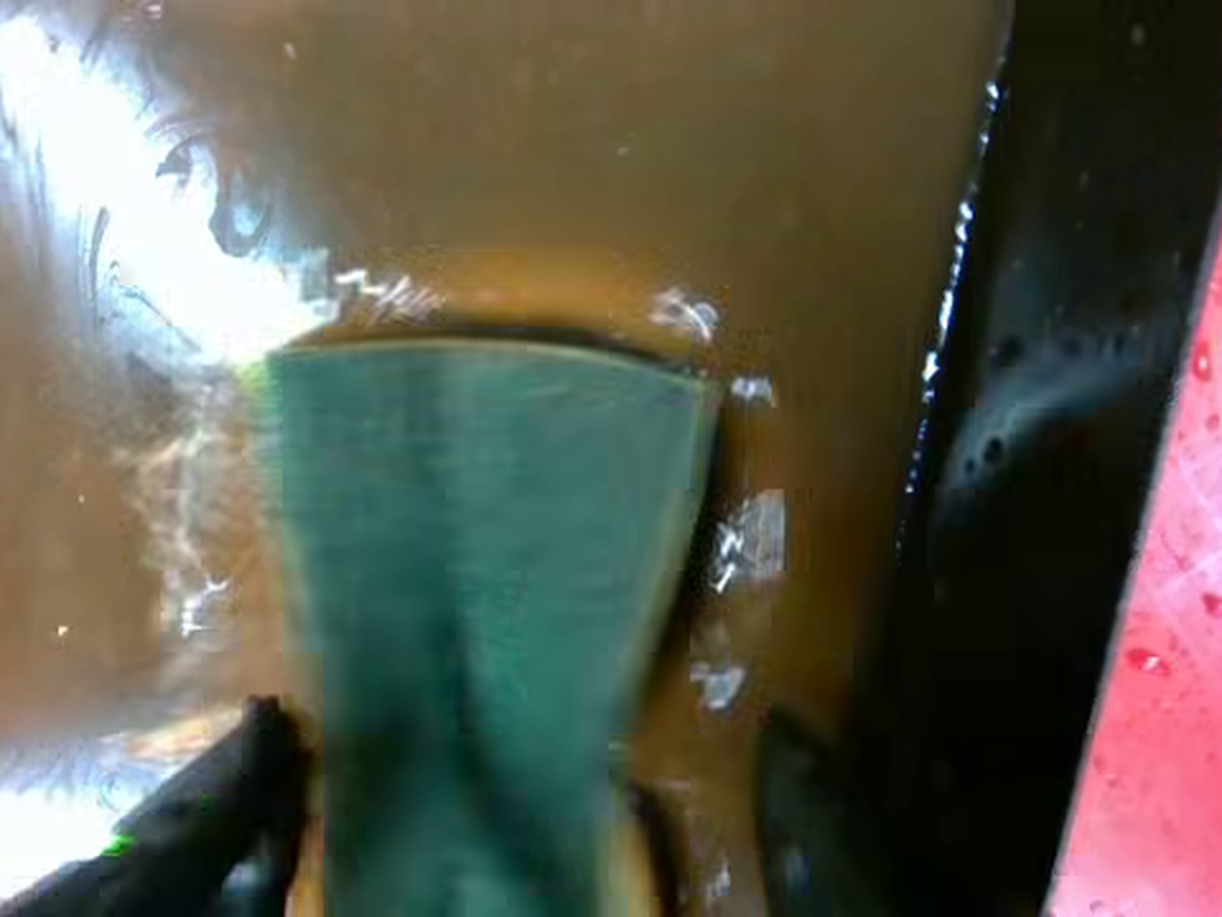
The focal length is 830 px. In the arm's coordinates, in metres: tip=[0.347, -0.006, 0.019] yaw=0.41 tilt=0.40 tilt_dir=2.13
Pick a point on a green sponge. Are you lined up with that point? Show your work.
Green sponge: pixel (474, 587)
Where the gripper would land: (521, 743)
Error right in the image ≈ -0.006 m
Error up in the image ≈ 0.019 m
Image right, in the arm's axes = (cos(yaw), sin(yaw)) = (cos(0.41), sin(0.41)) = (0.917, 0.399)
Image up, in the arm's axes = (-sin(yaw), cos(yaw)) = (-0.399, 0.917)
Move = error right · image right + error up · image up = -0.006 · (0.917, 0.399) + 0.019 · (-0.399, 0.917) = (-0.013, 0.015) m
New position = tip + move = (0.347, -0.006) + (-0.013, 0.015) = (0.334, 0.009) m
Distance to move = √((-0.013)² + 0.015²) = 0.01985 m
Lined up (within 0.02 m)? 0.01985 < 0.02, so yes
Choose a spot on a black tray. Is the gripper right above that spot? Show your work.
Black tray: pixel (1037, 383)
Where the gripper would land: (521, 743)
Error right in the image ≈ 0.057 m
Error up in the image ≈ 0.044 m
Image right, in the arm's axes = (cos(yaw), sin(yaw)) = (cos(0.41), sin(0.41)) = (0.917, 0.399)
Image up, in the arm's axes = (-sin(yaw), cos(yaw)) = (-0.399, 0.917)
Move = error right · image right + error up · image up = 0.057 · (0.917, 0.399) + 0.044 · (-0.399, 0.917) = (0.035, 0.063) m
New position = tip + move = (0.347, -0.006) + (0.035, 0.063) = (0.382, 0.057) m
Distance to move = √(0.035² + 0.063²) = 0.072 m
Lined up (within 0.02 m)? 0.072 ≥ 0.02, so no
